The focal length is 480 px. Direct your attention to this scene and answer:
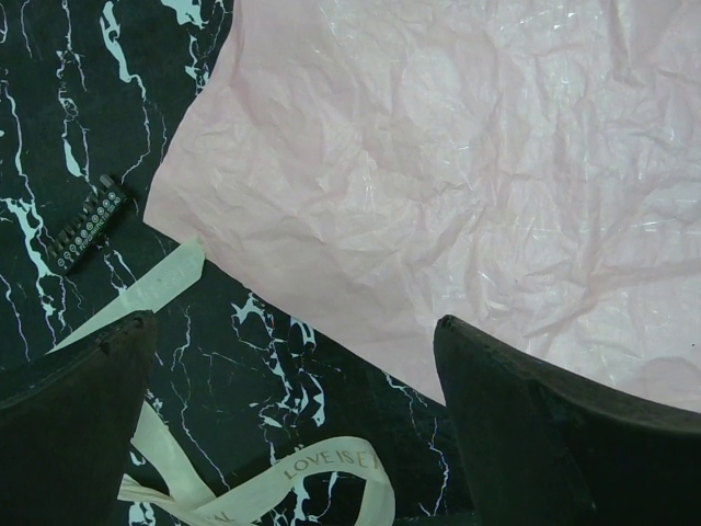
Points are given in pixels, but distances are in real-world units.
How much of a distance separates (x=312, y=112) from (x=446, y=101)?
0.248 ft

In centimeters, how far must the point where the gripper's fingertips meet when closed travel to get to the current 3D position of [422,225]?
15.0

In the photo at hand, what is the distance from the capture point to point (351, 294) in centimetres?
29.0

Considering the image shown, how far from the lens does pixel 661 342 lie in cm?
27.0

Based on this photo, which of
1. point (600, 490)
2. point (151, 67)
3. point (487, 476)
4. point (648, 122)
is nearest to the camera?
point (600, 490)

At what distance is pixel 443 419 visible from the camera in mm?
293

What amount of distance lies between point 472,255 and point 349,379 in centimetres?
10.6

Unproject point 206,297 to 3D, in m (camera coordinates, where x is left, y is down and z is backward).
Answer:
(0.095, 0.023, -0.304)

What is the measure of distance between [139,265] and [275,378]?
0.391ft

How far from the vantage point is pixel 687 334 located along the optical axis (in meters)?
0.27

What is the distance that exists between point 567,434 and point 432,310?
20.5 cm

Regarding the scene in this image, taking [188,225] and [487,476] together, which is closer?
[487,476]

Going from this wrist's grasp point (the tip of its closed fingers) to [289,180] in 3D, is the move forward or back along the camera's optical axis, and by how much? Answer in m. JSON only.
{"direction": "forward", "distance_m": 0.136}

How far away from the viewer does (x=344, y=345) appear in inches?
11.59

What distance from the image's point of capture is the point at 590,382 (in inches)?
3.68

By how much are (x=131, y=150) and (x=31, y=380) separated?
0.821ft

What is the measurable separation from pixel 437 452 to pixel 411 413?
0.03 metres

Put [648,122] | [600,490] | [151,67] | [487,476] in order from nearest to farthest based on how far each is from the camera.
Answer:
[600,490] → [487,476] → [648,122] → [151,67]

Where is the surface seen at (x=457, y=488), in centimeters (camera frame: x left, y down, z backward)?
(-6.5, 13.9, -29.7)

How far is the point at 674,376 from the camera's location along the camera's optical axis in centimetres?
27.1

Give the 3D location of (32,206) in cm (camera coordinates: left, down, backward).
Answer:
(22.7, -4.0, -31.4)

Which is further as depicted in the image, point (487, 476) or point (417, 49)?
point (417, 49)

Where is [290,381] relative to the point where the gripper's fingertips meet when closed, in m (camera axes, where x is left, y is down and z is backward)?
(0.021, 0.058, -0.155)

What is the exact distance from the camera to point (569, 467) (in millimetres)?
79

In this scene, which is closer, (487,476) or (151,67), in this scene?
(487,476)

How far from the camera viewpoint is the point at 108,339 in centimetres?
11.0

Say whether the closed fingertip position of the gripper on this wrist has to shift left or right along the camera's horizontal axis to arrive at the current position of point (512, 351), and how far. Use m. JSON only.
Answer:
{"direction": "right", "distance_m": 0.055}
